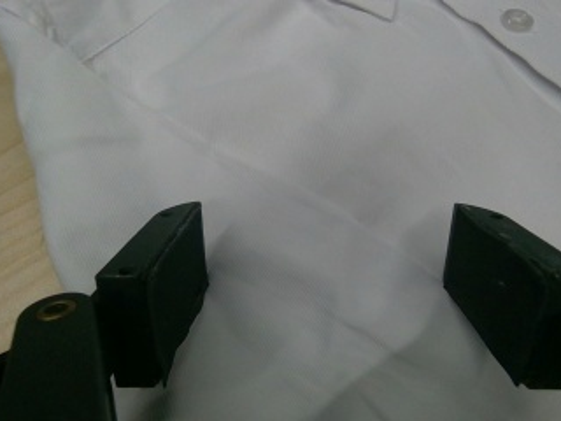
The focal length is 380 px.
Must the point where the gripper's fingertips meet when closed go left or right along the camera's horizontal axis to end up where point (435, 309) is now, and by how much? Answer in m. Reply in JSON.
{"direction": "right", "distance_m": 0.023}

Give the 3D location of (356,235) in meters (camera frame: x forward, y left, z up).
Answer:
(0.099, -0.020, -0.007)

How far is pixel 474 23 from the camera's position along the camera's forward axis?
0.485ft

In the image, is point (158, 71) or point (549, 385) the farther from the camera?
point (158, 71)

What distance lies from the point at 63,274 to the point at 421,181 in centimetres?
9.7

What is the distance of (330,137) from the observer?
11.4 centimetres

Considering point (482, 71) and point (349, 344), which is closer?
point (349, 344)

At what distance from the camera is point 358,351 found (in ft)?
0.286

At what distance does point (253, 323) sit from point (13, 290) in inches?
2.87

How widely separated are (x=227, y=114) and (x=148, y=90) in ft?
0.104

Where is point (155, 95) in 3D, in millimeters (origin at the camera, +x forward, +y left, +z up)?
(131, 43, 39)

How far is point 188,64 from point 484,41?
0.369 feet

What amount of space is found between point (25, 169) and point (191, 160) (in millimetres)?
55

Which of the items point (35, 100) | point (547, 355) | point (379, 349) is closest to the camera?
point (547, 355)

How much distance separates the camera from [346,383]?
0.276 feet

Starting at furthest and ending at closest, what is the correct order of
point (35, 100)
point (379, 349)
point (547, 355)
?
point (35, 100), point (379, 349), point (547, 355)

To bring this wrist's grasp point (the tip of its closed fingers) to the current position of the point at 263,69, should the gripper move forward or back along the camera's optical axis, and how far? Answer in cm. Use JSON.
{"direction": "forward", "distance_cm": 2.3}

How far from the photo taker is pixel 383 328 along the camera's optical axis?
0.291 feet

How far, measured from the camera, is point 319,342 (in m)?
0.088

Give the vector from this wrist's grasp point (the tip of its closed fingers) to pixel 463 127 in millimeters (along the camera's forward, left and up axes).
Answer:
(3, -43, 34)

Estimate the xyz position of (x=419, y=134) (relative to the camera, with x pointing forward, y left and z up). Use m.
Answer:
(0.114, -0.043, 0.023)

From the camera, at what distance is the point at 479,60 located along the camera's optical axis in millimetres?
135

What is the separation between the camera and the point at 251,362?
3.40 inches

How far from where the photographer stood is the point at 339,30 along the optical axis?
145 mm

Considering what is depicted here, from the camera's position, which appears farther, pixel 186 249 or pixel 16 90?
pixel 16 90

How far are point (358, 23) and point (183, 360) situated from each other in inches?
5.18

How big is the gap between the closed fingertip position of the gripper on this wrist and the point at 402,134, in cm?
3.9
